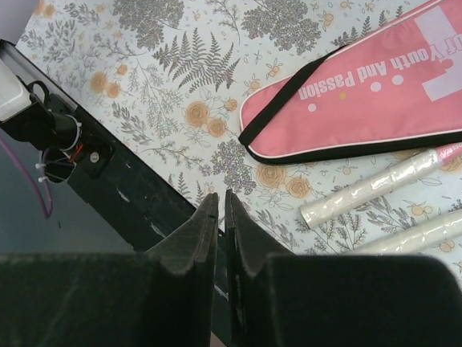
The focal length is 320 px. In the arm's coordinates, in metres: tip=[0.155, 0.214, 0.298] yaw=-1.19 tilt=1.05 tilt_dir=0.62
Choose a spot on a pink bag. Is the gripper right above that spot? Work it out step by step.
Pink bag: at (401, 89)
Going straight down, the gripper lands at: (309, 199)
Offset right in the picture ~ 0.112 m
Offset up in the picture ~ 0.126 m
Picture right, in the arm's axes = (cos(yaw), sin(yaw)) = (cos(-1.19), sin(-1.19)) = (0.372, -0.928)
Picture up, in the arm's axes = (-sin(yaw), cos(yaw)) = (0.928, 0.372)
Move = offset right * picture right + offset up * picture up = 0.112 * (0.372, -0.928) + 0.126 * (0.928, 0.372) = (0.159, -0.057) m
New position = tip + move = (0.155, 0.214) + (0.159, -0.057) = (0.314, 0.157) m
Distance to move = sqrt(0.159**2 + (-0.057)**2) = 0.169 m
Lined up (within 0.02 m)? 0.169 >= 0.02, so no
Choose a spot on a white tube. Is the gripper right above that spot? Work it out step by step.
White tube: at (461, 222)
Going straight down, the gripper lands at: (309, 199)
Offset right in the picture ~ 0.159 m
Offset up in the picture ~ -0.024 m
Picture right, in the arm's axes = (cos(yaw), sin(yaw)) = (cos(-1.19), sin(-1.19)) = (0.372, -0.928)
Picture up, in the arm's axes = (-sin(yaw), cos(yaw)) = (0.928, 0.372)
Move = offset right * picture right + offset up * picture up = 0.159 * (0.372, -0.928) + (-0.024) * (0.928, 0.372) = (0.037, -0.156) m
New position = tip + move = (0.155, 0.214) + (0.037, -0.156) = (0.192, 0.058) m
Distance to move = sqrt(0.037**2 + (-0.156)**2) = 0.160 m
Lined up (within 0.02 m)? 0.160 >= 0.02, so no
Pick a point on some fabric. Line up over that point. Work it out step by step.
Fabric: at (164, 61)
Going straight down, the gripper lands at: (309, 199)
Offset right in the picture ~ -0.224 m
Offset up in the picture ~ 0.225 m
Picture right, in the arm's axes = (cos(yaw), sin(yaw)) = (cos(-1.19), sin(-1.19)) = (0.372, -0.928)
Picture up, in the arm's axes = (-sin(yaw), cos(yaw)) = (0.928, 0.372)
Move = offset right * picture right + offset up * picture up = -0.224 * (0.372, -0.928) + 0.225 * (0.928, 0.372) = (0.125, 0.292) m
New position = tip + move = (0.155, 0.214) + (0.125, 0.292) = (0.280, 0.506) m
Distance to move = sqrt(0.125**2 + 0.292**2) = 0.318 m
Lined up before moving (within 0.02 m)? 0.318 >= 0.02, so no
